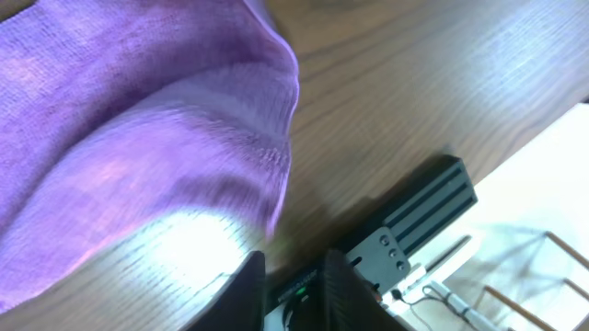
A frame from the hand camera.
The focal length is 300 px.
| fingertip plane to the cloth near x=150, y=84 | 14.5 cm. |
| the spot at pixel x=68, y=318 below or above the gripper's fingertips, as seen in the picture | Below. |
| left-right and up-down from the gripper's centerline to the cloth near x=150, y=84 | Left by 10.2 cm and up by 3.5 cm. |
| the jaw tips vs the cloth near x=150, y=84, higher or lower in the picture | Lower. |
